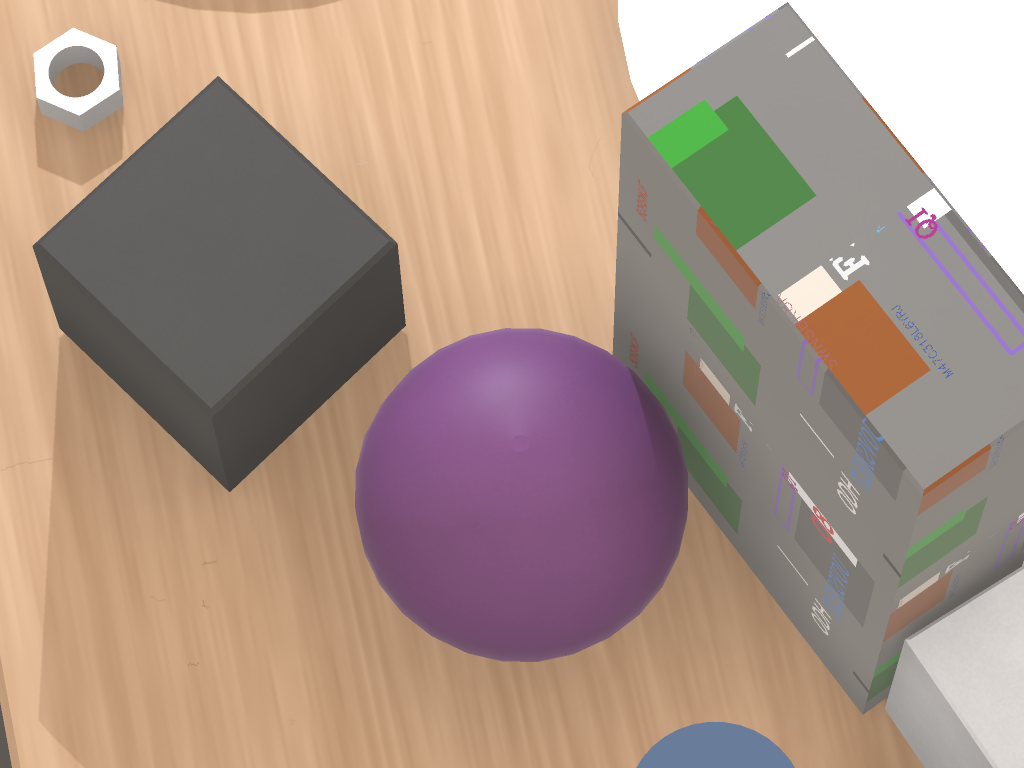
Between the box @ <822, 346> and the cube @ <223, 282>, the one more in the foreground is the box.
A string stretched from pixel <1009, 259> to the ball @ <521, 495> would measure 15 cm.
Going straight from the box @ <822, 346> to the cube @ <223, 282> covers 17 cm.
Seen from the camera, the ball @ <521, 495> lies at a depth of 89 cm.
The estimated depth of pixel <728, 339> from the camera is 85 cm.
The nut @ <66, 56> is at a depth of 99 cm.
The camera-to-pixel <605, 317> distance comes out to 98 cm.
